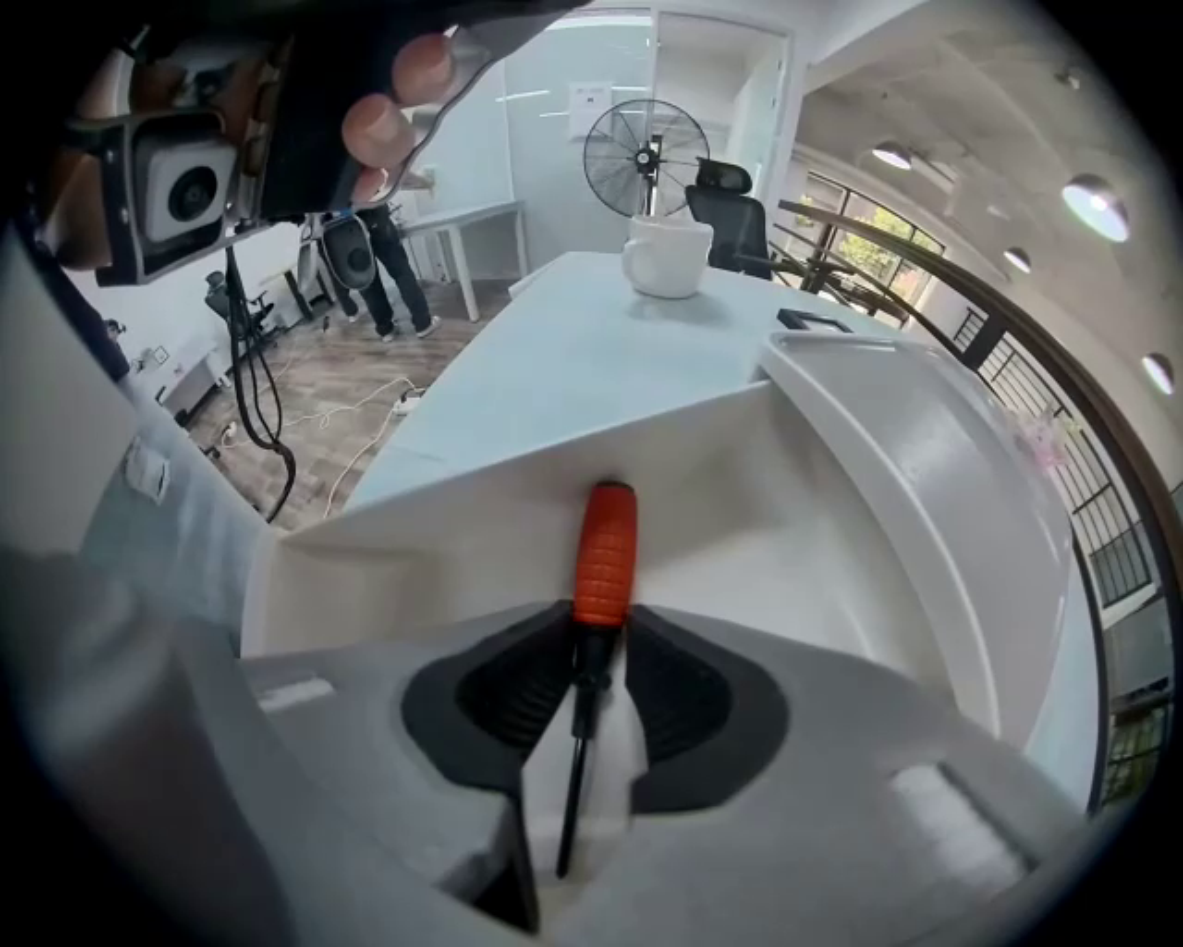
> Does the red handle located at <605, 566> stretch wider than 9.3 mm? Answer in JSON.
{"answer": true}
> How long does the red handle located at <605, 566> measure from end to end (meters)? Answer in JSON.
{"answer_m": 0.061}
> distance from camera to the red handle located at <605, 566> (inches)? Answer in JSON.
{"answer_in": 4.3}
